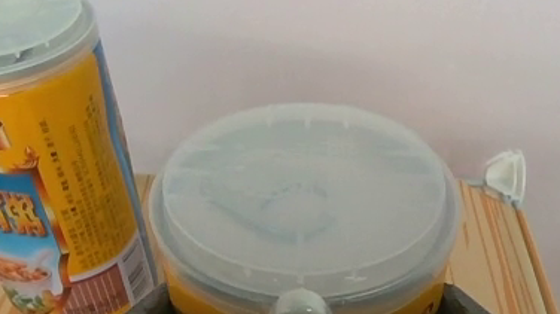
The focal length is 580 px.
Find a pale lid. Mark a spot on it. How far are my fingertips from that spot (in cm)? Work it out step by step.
Where the fingertips would meet: at (310, 299), depth: about 14.9 cm
Pale lid: at (328, 200), depth: about 11.7 cm
Ahead = object depth - fingertip depth = 11.7 - 14.9 = -3.2 cm
Right of the fingertips: about 0.4 cm
Down from the fingertips: about -2.3 cm
Total distance = sqrt(ahead^2 + right^2 + down^2) = sqrt((-3.2)^2 + 0.4^2 + (-2.3)^2) = 4.0 cm
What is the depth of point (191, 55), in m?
0.482
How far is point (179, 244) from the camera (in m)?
0.110
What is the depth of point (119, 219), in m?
0.229
